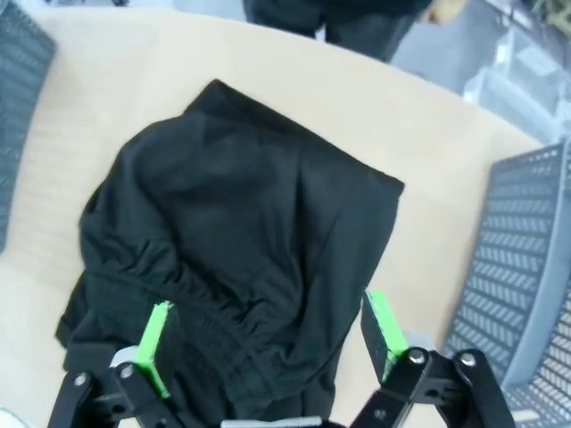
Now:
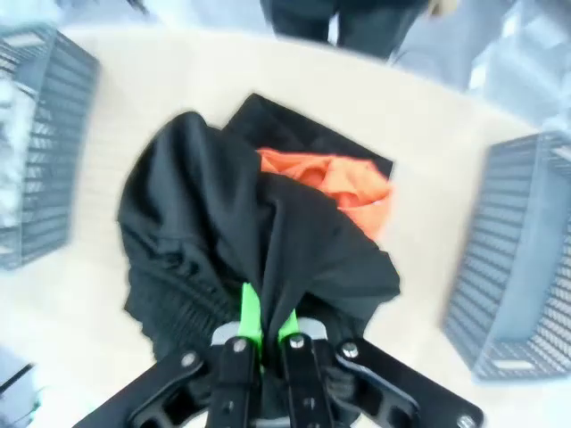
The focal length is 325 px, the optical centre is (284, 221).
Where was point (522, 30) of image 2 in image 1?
[515, 58]
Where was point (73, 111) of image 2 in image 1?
[23, 97]
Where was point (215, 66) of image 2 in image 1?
[177, 52]
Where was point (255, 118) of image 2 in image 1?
[215, 108]
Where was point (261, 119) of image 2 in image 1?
[222, 111]
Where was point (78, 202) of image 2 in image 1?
[17, 202]
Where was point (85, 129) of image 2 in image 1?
[31, 119]
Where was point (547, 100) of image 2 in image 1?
[538, 128]
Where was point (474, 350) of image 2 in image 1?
hidden
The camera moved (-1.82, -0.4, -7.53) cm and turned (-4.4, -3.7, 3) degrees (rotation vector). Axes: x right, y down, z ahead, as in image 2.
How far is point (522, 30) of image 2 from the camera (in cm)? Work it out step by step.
Same point in image 1: (515, 58)
Lens distortion: too large to triangulate
Depth ≈ 113.9 cm
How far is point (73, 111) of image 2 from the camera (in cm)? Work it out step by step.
Same point in image 1: (23, 97)
Lens distortion: too large to triangulate
Depth ≈ 34.0 cm
